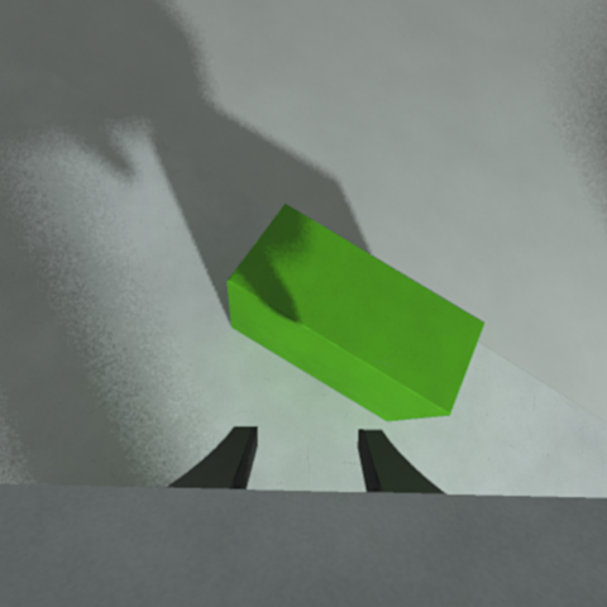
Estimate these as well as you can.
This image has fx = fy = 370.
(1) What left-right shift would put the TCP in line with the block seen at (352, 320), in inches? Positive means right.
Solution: +0.7
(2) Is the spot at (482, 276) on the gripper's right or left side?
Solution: right
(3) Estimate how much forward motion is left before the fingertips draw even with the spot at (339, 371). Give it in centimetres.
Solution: 6.2
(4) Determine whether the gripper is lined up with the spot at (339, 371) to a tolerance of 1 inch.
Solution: yes
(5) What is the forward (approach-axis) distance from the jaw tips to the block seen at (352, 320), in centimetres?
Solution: 4.6
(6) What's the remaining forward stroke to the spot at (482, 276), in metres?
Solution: 0.156
